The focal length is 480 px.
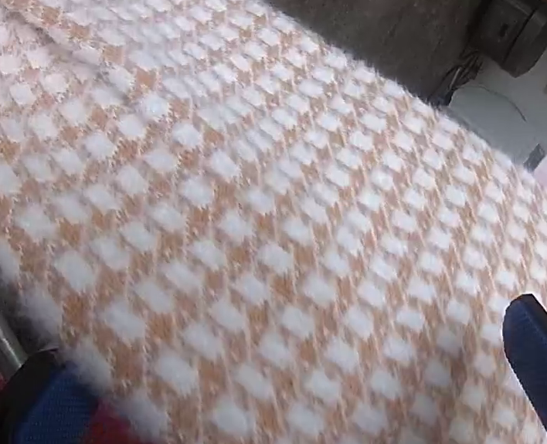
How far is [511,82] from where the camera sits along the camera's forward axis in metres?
1.50

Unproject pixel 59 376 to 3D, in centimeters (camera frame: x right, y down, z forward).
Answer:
(-4.1, 3.0, 8.1)

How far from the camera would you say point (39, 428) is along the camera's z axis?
7.1 cm

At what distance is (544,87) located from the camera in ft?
4.67

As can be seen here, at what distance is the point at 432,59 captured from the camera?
1112mm

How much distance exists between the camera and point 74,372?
8.4 centimetres

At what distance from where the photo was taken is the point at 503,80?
59.75 inches

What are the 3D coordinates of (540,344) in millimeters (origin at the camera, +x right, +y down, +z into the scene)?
(57, 28, 89)

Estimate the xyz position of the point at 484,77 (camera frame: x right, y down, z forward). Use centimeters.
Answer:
(77.0, -52.1, 156.1)

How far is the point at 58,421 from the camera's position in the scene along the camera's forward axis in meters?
0.08

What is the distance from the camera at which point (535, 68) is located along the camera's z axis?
4.610ft

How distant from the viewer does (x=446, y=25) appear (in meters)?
1.01
